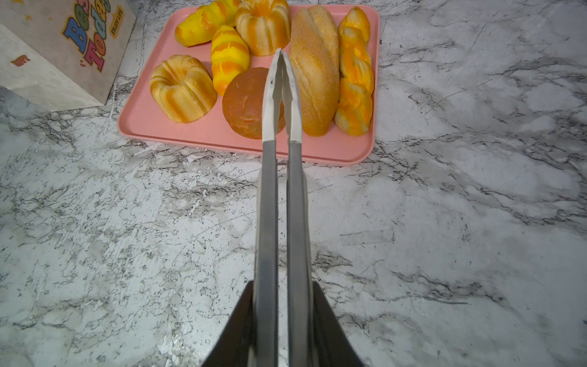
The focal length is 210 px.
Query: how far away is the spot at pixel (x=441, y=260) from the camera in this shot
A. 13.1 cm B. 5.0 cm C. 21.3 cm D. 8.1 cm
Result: C. 21.3 cm
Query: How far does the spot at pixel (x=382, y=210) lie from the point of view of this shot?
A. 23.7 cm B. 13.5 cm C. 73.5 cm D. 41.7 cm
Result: A. 23.7 cm
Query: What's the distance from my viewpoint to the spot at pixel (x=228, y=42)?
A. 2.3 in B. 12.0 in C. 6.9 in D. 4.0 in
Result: B. 12.0 in
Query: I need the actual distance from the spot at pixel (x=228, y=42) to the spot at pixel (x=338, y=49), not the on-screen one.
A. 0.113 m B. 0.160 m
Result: B. 0.160 m
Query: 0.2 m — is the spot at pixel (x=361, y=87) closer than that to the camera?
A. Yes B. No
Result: B. No
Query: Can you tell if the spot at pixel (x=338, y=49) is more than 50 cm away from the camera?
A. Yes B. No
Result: B. No
